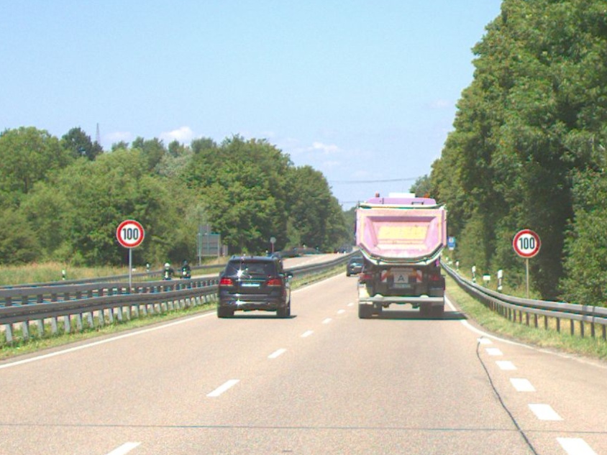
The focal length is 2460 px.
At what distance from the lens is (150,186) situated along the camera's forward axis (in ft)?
219

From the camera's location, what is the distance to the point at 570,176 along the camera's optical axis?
215 ft

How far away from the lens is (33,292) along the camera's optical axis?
46.8 metres

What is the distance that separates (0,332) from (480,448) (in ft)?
76.2

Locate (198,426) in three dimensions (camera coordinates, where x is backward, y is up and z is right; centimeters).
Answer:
(-2383, -192, -101)

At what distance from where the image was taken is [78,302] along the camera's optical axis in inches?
2101

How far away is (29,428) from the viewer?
23367 millimetres

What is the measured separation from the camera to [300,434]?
74.8ft

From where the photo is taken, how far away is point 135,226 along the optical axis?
66.6 meters

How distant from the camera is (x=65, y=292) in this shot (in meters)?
51.3

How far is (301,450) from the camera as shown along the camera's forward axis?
20.7m

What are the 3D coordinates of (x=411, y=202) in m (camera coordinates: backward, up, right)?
(-77.31, 0.77, 3.38)

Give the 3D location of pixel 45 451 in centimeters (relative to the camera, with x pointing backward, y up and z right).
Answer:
(-2024, -183, -212)
